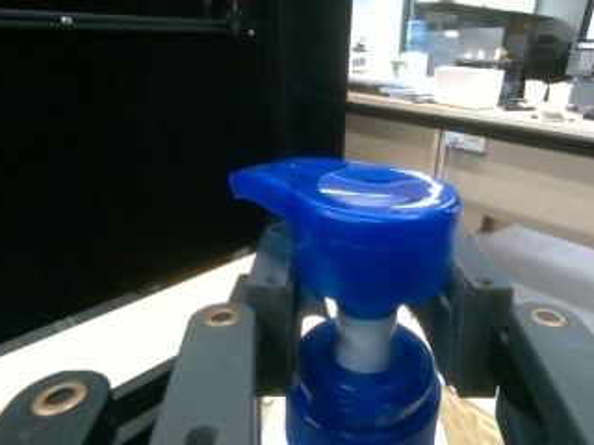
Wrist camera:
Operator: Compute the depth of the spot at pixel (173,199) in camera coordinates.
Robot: It's 1.48 m away.
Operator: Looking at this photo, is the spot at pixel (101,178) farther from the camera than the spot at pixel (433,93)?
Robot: no
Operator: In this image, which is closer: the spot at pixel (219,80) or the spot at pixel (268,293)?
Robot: the spot at pixel (268,293)
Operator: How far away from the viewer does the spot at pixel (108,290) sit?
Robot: Its depth is about 1.44 m.
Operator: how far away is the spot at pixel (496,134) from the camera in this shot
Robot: The spot at pixel (496,134) sits about 1.00 m away.
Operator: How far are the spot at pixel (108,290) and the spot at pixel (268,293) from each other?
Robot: About 1.53 m, straight-line.
